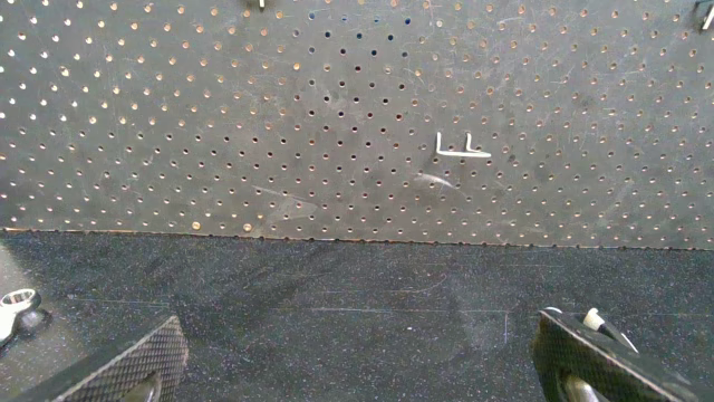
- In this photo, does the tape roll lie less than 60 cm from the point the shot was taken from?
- tape roll not found
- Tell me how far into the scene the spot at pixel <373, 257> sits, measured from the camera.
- about 35.7 cm
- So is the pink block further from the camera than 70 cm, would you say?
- not visible
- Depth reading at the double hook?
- about 33.8 cm
